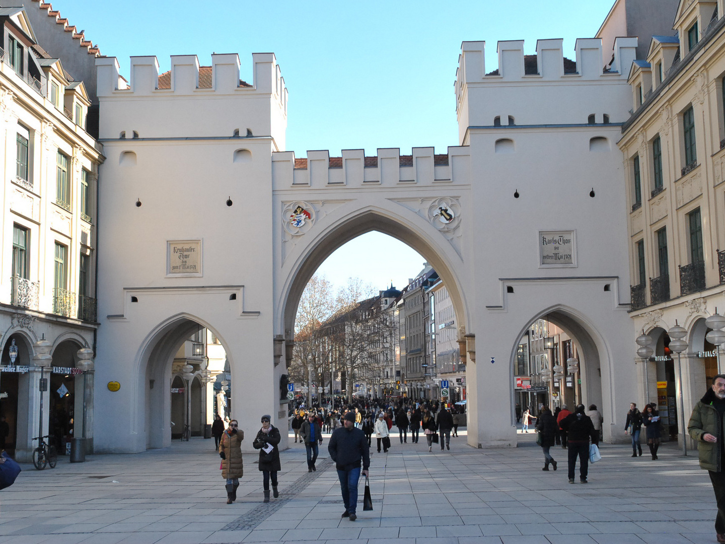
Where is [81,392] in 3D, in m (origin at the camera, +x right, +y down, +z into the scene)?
(-8.91, 3.83, 26.45)

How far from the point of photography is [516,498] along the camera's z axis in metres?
12.9

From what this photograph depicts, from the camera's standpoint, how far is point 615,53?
27.8 meters

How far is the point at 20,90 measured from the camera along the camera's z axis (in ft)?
71.7

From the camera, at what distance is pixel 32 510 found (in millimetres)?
13142

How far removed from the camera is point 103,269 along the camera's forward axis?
27513 mm

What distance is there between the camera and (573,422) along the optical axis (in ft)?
47.6

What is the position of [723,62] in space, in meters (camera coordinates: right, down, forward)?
(8.57, -4.97, 19.75)

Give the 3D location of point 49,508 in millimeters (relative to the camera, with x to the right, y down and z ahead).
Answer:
(-4967, 3760, 13228)

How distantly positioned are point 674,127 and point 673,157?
2.68 feet

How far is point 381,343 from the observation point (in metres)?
67.9

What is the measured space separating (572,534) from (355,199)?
19322 mm

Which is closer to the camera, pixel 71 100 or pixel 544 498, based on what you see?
pixel 544 498

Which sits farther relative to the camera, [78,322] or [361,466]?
[78,322]

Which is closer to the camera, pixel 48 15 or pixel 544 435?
pixel 544 435

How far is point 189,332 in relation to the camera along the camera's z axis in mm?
30943

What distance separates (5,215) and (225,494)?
35.2 feet

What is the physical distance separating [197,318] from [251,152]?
18.9 ft

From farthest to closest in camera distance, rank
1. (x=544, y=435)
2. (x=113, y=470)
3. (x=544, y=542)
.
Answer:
(x=113, y=470) > (x=544, y=435) > (x=544, y=542)

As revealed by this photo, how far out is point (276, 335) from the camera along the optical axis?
27.0 metres

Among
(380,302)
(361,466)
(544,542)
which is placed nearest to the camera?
(544,542)

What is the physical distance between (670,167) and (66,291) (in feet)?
59.0

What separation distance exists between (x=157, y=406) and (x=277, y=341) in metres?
5.90
